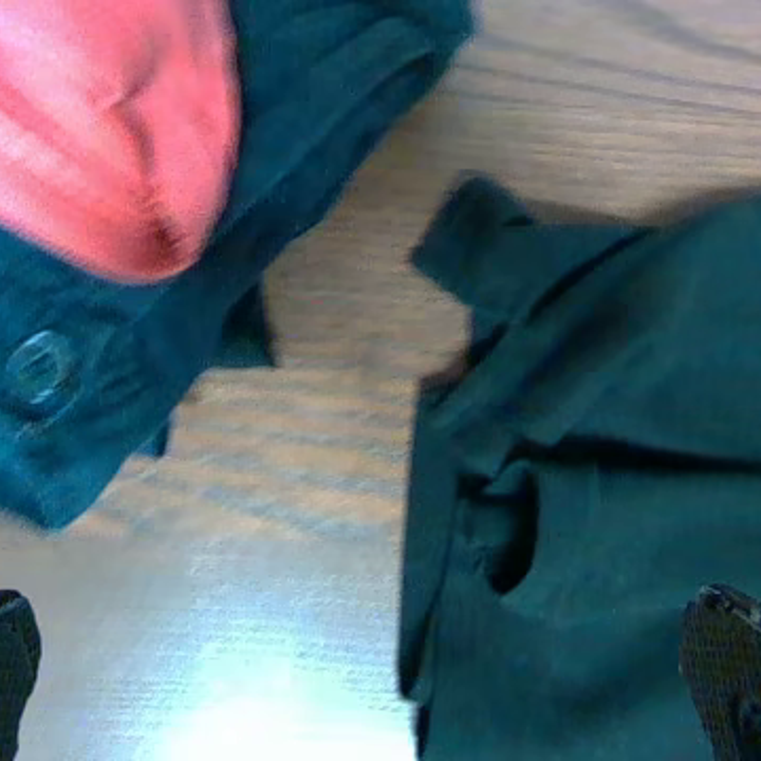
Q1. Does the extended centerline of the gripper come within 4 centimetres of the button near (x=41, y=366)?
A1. no

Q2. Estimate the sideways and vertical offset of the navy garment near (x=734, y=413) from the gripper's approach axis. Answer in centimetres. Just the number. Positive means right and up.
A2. (+15.7, -6.7)

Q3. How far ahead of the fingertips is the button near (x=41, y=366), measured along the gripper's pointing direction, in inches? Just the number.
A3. 3.8

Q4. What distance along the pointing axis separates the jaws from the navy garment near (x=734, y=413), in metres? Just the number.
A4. 0.183

